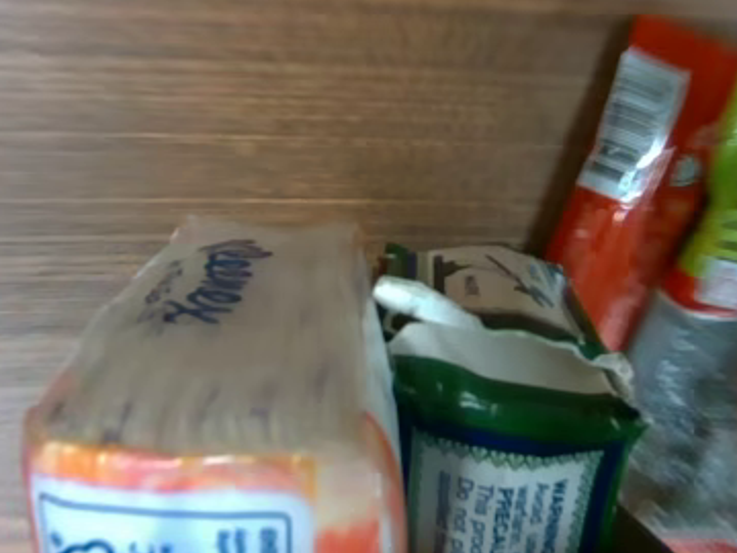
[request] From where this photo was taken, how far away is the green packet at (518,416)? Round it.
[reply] That's 6 centimetres.
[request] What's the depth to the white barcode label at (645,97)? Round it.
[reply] It's roughly 15 centimetres from the lens.
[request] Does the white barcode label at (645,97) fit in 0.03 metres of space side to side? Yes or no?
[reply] yes
